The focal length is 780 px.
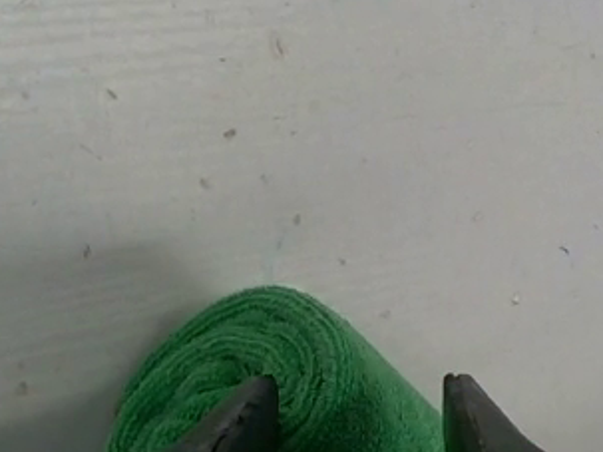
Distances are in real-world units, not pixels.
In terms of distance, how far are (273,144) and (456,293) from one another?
83 mm

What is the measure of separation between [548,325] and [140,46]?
17.4 centimetres

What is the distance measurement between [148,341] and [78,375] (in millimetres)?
19

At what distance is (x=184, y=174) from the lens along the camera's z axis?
8.42 inches

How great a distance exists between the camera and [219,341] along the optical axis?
17.4 centimetres

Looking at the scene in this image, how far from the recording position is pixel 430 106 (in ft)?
0.83

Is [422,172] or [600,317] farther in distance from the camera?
[600,317]

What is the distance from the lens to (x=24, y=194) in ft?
0.64

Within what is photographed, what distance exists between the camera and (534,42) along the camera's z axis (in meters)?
0.28

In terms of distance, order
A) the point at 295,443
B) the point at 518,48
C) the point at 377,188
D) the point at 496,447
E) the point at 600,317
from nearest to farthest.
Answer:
1. the point at 496,447
2. the point at 295,443
3. the point at 377,188
4. the point at 518,48
5. the point at 600,317

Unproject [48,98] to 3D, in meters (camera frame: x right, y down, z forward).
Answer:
(-0.060, -0.031, 0.197)

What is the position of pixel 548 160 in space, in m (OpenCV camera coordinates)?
(0.091, -0.025, 0.280)

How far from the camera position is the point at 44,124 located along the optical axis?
19.7cm

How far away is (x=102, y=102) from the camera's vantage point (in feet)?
0.67

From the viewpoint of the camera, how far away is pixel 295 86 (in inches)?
9.03

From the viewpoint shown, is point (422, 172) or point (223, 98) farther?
point (422, 172)

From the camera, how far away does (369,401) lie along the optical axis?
16.0cm

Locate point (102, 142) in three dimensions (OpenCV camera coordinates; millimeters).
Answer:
(-49, -21, 204)

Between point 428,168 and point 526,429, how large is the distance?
0.11m

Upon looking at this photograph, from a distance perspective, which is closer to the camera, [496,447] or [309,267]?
[496,447]

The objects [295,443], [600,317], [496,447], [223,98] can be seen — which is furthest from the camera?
[600,317]

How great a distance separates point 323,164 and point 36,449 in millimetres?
109

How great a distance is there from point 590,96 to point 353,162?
0.11 m
